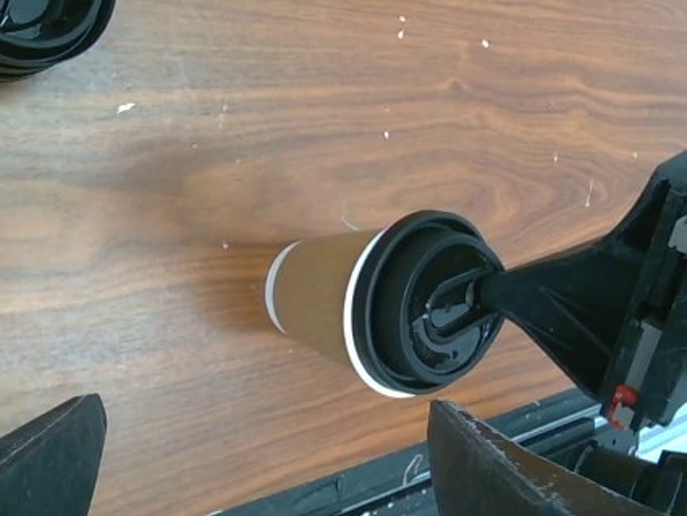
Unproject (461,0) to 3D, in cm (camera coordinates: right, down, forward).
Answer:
(8.1, -17.7, 45.4)

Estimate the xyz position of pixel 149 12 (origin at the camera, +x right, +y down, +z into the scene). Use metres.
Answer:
(-0.096, -0.121, 0.313)

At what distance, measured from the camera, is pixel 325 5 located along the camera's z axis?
0.381m

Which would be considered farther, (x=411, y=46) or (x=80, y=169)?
(x=411, y=46)

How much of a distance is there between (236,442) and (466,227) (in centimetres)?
18.0

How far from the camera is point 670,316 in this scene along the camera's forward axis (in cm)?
21.3

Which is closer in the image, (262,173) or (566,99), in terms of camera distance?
(262,173)

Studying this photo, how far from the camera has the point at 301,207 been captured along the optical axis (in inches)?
14.92

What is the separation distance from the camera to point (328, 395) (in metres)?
0.403

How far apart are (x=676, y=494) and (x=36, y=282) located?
1.578ft

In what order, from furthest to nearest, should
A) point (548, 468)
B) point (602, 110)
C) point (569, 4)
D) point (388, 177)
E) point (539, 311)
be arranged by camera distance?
point (602, 110) → point (569, 4) → point (388, 177) → point (539, 311) → point (548, 468)

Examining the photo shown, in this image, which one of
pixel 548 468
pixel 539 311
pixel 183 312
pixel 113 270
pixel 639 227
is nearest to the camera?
pixel 548 468

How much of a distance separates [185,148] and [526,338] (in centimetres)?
33.5

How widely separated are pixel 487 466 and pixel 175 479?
278mm

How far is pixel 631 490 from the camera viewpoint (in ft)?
1.711

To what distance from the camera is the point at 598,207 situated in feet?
1.925

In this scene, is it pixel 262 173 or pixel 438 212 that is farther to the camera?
pixel 262 173

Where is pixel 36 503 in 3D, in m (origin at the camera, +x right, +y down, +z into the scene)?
(-0.053, 0.042, 0.102)

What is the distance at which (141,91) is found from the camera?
1.026 feet

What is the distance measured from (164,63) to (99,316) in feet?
0.431

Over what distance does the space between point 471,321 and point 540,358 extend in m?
0.269

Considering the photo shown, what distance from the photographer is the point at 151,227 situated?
32.0 cm

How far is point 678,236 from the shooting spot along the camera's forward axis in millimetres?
200
